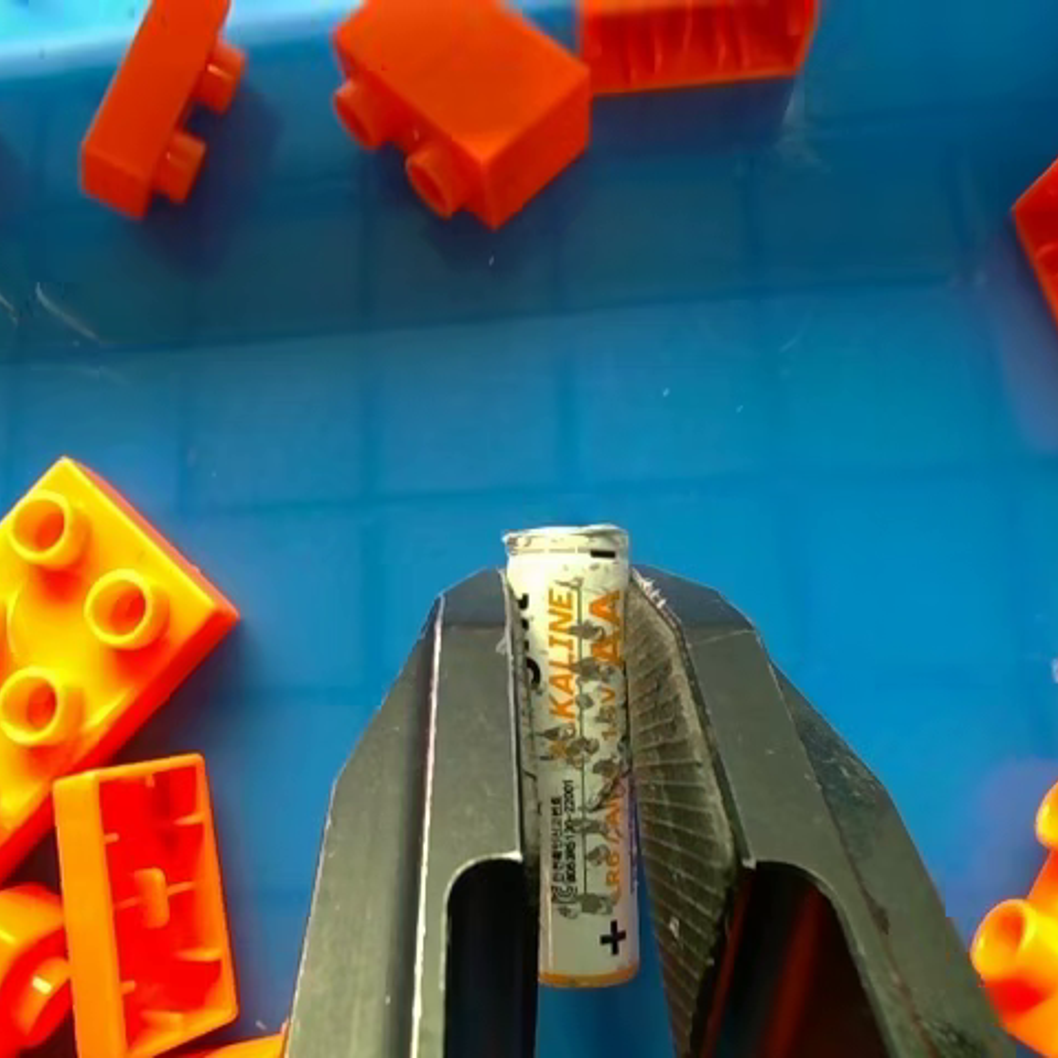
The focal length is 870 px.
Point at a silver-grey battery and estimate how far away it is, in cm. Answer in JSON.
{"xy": [569, 750], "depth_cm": 9.5}
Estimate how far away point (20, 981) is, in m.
0.103
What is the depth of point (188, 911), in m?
0.110
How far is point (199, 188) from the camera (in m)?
0.143
